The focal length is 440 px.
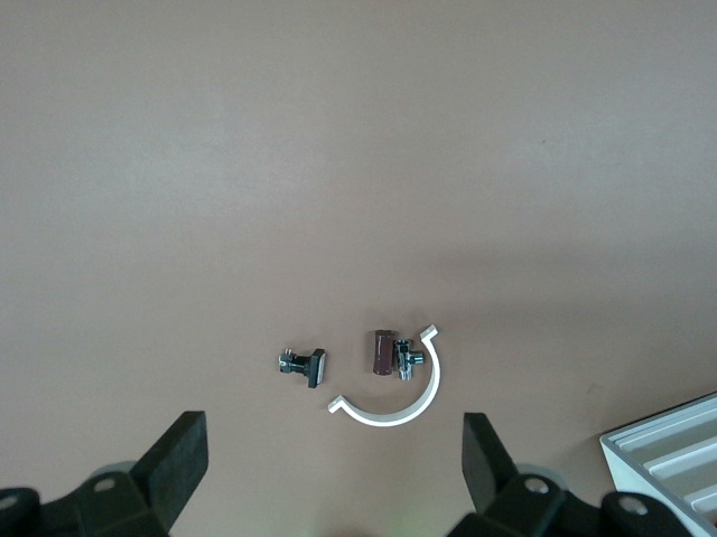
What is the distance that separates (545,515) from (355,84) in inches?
22.99

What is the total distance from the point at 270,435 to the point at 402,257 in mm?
338

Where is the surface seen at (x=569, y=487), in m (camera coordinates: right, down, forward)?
(0.335, 0.345, 0.694)

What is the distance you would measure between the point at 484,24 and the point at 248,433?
2.224 ft

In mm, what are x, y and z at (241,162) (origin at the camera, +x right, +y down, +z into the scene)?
(-166, -153, 598)

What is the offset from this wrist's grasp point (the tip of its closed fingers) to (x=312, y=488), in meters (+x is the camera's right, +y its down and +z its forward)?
(-0.068, 0.276, 0.514)

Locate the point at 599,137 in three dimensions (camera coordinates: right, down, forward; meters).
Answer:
(0.336, -0.193, 0.609)

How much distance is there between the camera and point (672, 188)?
624 millimetres

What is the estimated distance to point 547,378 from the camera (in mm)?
663

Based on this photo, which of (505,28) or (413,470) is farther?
(413,470)

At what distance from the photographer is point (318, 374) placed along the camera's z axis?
0.621 meters

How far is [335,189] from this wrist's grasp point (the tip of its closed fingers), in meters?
0.480

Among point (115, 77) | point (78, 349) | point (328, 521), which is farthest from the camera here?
point (328, 521)

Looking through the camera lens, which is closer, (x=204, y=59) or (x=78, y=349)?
(x=204, y=59)

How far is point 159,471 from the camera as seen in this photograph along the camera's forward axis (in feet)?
0.379

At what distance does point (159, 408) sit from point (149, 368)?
0.065 meters

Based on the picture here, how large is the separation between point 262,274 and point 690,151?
63.8 cm

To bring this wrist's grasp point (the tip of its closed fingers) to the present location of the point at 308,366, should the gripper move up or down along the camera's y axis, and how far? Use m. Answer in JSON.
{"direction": "down", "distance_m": 0.071}

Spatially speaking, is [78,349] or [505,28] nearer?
[505,28]

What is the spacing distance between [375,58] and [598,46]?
1.006 feet

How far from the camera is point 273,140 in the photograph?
595 mm

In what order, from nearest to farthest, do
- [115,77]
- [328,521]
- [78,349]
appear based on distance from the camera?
1. [115,77]
2. [78,349]
3. [328,521]

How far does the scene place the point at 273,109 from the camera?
0.588 metres

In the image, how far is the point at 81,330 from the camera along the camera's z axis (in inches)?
24.71

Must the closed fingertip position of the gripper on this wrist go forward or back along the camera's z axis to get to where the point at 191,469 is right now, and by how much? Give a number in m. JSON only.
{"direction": "back", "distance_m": 0.027}

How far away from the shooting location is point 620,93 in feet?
1.970

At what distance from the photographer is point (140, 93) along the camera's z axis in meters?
0.579
